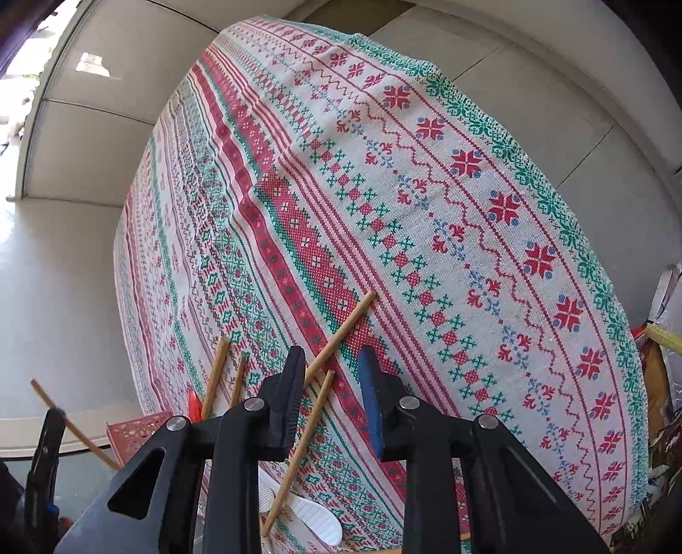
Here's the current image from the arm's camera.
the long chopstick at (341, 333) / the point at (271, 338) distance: 0.06 m
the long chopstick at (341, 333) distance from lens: 0.14 m
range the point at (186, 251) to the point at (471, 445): 0.28 m
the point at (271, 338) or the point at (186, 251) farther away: the point at (186, 251)
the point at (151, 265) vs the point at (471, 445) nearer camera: the point at (471, 445)
